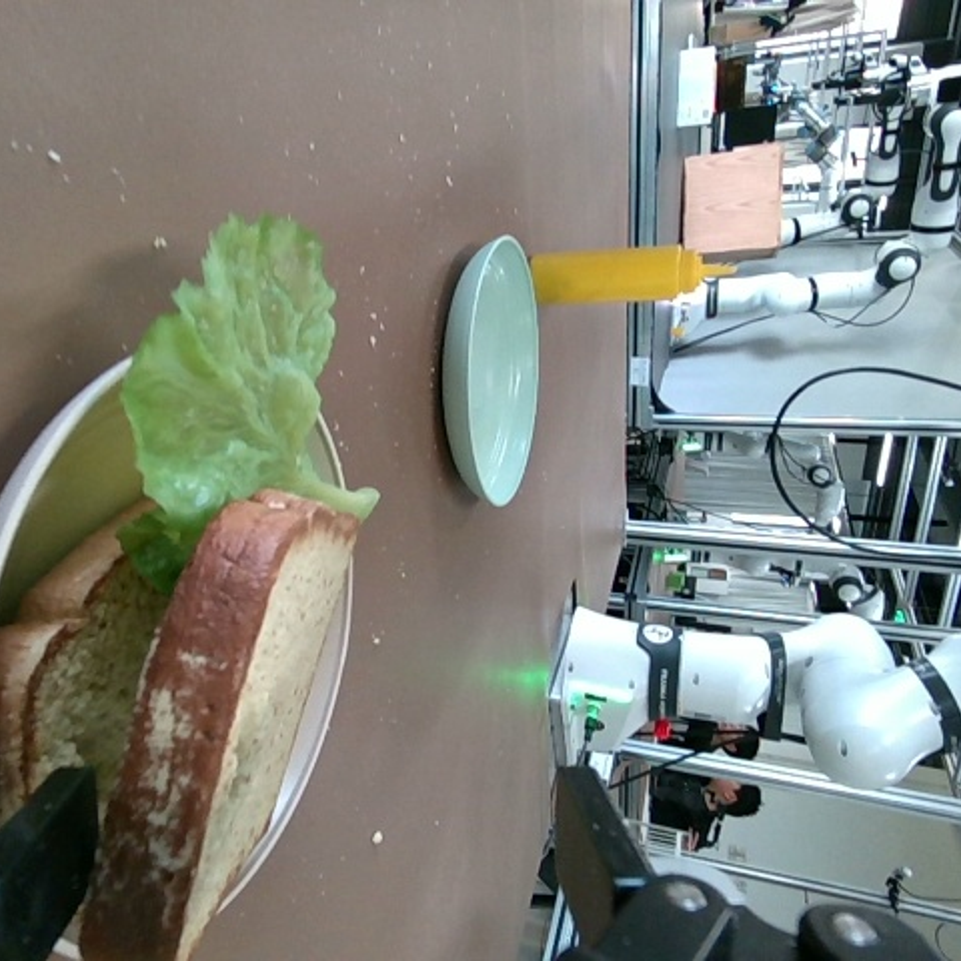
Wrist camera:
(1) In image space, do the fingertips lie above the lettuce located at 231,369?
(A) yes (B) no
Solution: B
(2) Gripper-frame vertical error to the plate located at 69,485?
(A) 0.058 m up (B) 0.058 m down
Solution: A
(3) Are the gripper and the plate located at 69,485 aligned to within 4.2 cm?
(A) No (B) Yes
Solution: A
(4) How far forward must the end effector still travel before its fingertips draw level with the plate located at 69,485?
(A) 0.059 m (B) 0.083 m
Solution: A
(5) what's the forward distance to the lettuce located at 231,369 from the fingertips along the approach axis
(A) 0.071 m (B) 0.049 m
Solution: B
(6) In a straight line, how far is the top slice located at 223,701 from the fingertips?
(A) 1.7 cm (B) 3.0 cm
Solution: B
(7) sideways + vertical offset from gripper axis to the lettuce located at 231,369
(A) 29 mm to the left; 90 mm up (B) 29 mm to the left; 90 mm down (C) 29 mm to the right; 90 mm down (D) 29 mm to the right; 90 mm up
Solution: A
